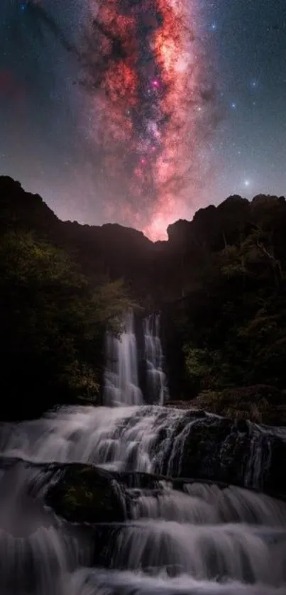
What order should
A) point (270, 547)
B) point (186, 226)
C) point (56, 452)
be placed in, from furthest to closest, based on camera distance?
point (186, 226)
point (56, 452)
point (270, 547)

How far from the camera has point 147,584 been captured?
6.12 m

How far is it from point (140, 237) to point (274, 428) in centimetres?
2728

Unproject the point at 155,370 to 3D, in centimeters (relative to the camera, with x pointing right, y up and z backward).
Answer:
(63, -384, -2231)

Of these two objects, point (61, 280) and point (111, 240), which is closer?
point (61, 280)

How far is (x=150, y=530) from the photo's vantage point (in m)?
6.97

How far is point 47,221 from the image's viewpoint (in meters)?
27.1

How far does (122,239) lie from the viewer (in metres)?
36.0

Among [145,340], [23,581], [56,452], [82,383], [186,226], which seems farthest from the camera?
[186,226]

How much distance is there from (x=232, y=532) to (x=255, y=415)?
18.0ft

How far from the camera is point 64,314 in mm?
15703

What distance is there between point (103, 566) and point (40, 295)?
8.93 meters

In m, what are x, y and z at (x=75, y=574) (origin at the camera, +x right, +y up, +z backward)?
(-0.98, -4.03, -6.21)

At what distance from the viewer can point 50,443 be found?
1166 cm

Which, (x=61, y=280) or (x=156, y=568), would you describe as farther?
(x=61, y=280)

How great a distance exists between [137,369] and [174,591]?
16.0m

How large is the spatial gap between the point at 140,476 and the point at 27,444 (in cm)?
463

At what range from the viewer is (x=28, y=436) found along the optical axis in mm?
12055

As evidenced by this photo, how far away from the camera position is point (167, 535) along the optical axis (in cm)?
695

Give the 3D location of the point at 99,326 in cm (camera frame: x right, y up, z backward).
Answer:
(-192, -129, -1864)

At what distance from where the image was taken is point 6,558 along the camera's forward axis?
19.8ft

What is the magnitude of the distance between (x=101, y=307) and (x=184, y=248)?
16.6m
